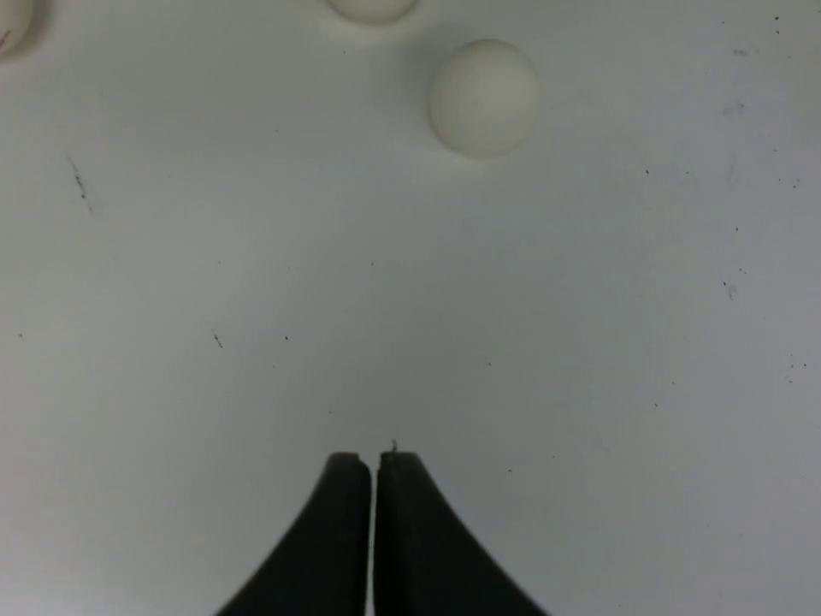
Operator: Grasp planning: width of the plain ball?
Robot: 39 millimeters.
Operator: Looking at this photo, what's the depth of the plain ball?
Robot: 267 millimeters.
